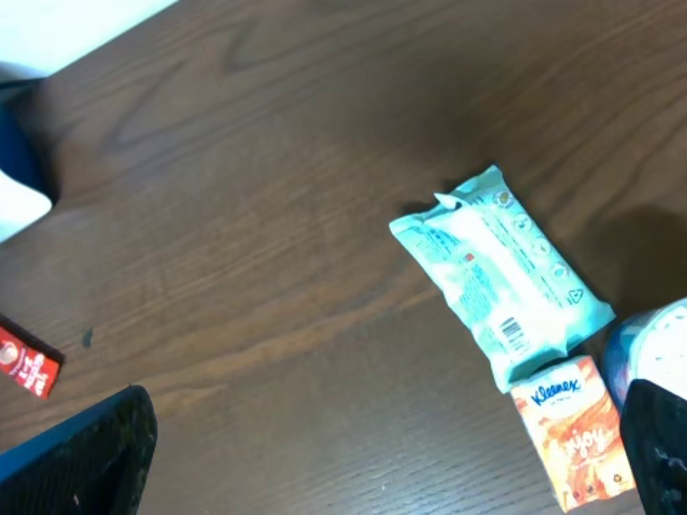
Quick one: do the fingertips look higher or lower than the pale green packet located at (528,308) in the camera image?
Lower
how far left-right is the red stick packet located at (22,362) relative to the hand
30.8 cm left
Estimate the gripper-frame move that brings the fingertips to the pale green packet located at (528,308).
9.3 cm right, 8.0 cm down, 18.0 cm forward
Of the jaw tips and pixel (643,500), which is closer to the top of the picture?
The jaw tips
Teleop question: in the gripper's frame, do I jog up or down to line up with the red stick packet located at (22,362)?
Down
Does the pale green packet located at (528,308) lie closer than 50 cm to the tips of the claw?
Yes
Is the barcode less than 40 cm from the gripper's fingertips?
Yes
